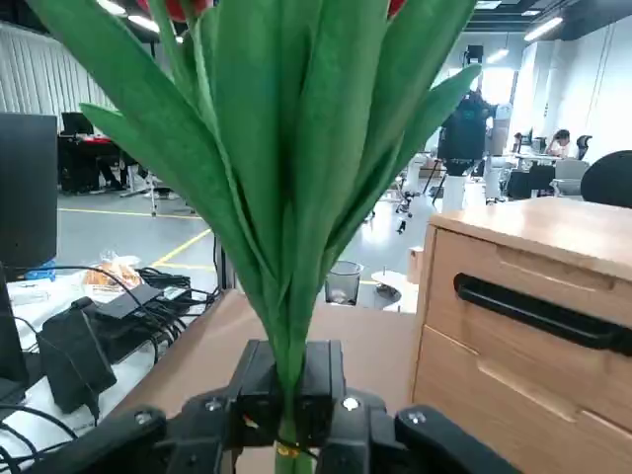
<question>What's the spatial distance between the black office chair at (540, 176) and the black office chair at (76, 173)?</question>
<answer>282.9 inches.</answer>
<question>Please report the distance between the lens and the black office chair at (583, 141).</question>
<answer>236.9 inches.</answer>
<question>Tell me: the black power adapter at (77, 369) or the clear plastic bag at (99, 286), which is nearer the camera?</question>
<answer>The black power adapter.</answer>
